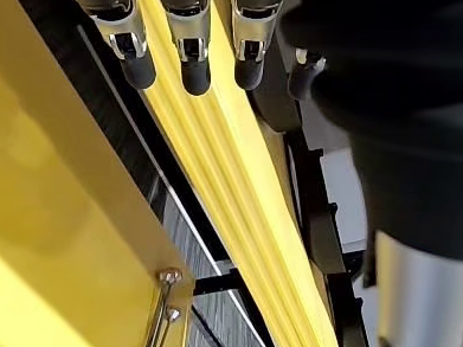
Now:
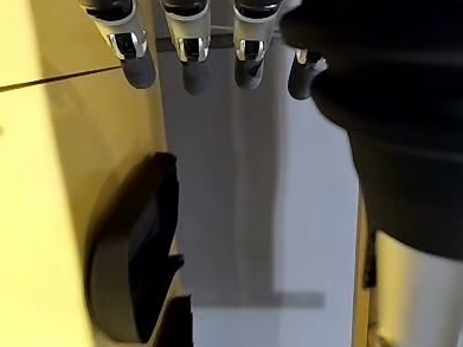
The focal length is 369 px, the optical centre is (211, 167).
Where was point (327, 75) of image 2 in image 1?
on the gripper
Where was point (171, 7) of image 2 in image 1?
on the gripper
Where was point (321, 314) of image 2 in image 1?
hidden
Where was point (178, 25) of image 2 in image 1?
on the gripper
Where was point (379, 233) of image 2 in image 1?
on the gripper
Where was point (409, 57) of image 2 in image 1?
on the gripper
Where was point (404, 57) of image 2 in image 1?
on the gripper
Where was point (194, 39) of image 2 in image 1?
on the gripper
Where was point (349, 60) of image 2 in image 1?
on the gripper
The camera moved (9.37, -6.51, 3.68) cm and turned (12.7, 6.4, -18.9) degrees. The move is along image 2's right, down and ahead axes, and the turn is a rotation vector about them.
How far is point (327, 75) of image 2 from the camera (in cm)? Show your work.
Match in image 1: it moves with the camera, so can't triangulate
Estimated depth ~ 6.4 cm
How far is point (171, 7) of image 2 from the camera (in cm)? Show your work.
Match in image 1: it moves with the camera, so can't triangulate
Estimated depth ~ 14.7 cm
